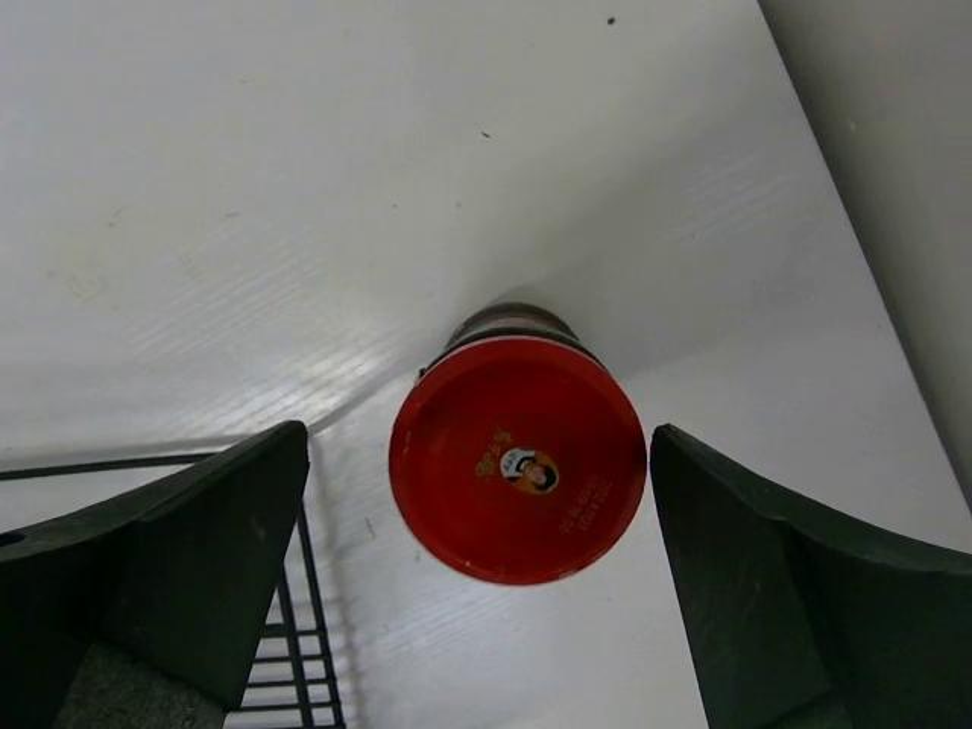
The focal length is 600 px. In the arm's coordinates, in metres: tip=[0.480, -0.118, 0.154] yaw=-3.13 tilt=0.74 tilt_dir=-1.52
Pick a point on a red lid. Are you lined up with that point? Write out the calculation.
Red lid: pixel (518, 462)
Where the gripper would land if lowered straight down: (476, 434)
Error right in the picture ~ 0.010 m
Error up in the picture ~ -0.007 m
Picture right, in the arm's axes = (cos(yaw), sin(yaw)) = (cos(-3.13), sin(-3.13)) = (-1.000, -0.012)
Picture up, in the arm's axes = (-sin(yaw), cos(yaw)) = (0.012, -1.000)
Move = error right * picture right + error up * picture up = 0.010 * (-1.000, -0.012) + (-0.007) * (0.012, -1.000) = (-0.010, 0.007) m
Goal = tip + move = (0.480, -0.118) + (-0.010, 0.007) = (0.470, -0.111) m
Length of the move = sqrt((-0.010)**2 + 0.007**2) = 0.012 m
Lined up (within 0.02 m)? 0.012 < 0.02, so yes
